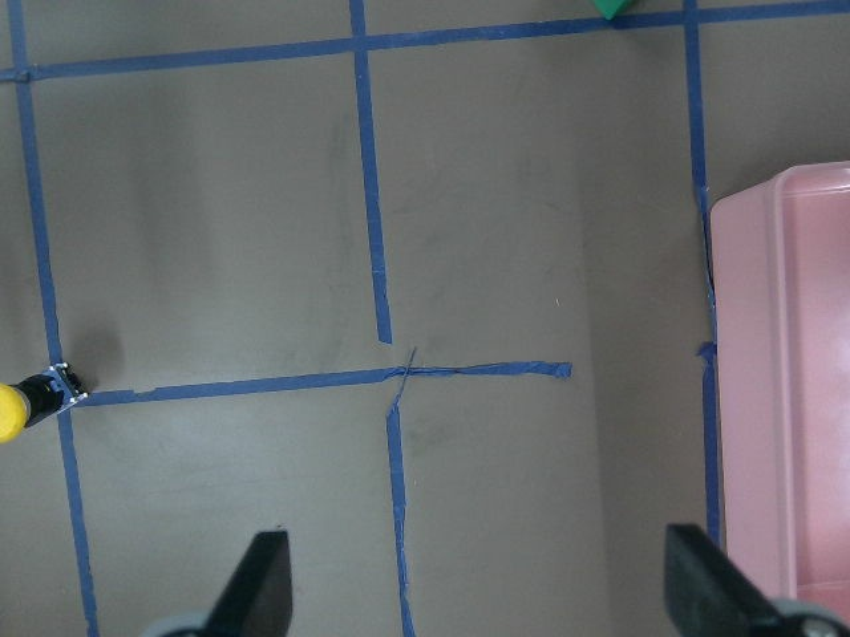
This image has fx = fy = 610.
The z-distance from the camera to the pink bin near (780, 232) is 13.9 inches.
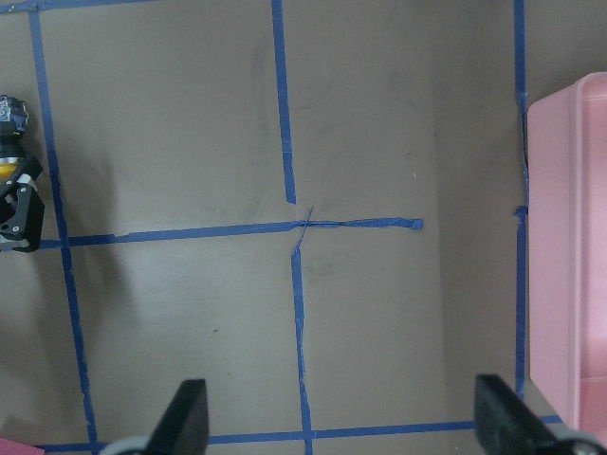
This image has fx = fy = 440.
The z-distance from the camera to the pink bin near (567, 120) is 14.2 inches.
